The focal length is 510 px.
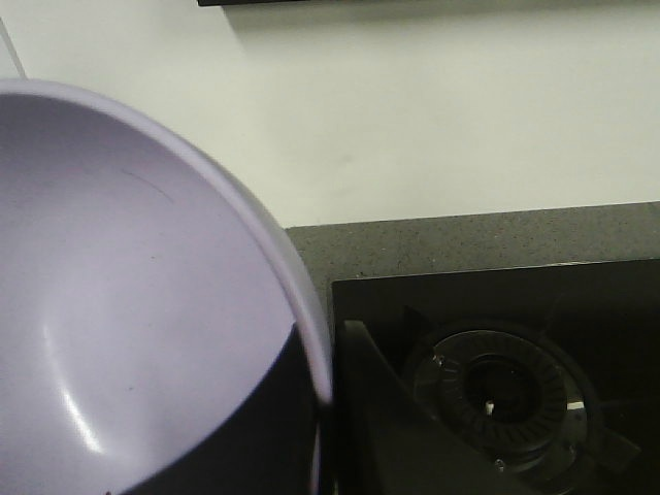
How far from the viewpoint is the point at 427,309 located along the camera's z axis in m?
0.544

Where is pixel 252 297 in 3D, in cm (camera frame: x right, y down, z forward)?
(-2.1, 1.7, 13.4)

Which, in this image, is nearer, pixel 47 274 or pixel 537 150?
pixel 47 274

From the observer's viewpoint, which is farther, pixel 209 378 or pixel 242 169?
pixel 242 169

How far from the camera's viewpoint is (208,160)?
0.097m

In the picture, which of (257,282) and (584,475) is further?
(584,475)

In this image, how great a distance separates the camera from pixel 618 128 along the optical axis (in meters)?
0.590

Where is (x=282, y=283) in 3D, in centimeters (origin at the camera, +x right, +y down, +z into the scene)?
(-0.9, 0.9, 9.4)

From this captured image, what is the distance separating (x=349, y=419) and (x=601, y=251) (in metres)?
0.605

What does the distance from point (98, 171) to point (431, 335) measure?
0.423 m

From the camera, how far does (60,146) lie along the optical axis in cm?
12.2

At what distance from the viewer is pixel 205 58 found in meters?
0.515

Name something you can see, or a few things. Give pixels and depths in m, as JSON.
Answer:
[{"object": "round burner", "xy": [497, 387], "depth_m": 0.451}, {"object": "lavender bowl", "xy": [135, 310], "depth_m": 0.147}]

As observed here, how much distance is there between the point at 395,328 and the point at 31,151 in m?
0.446

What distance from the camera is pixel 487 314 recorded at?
1.763 ft

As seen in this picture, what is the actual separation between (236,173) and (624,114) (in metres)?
0.445

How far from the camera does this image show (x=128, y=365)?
0.486ft

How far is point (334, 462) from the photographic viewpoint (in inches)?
3.84
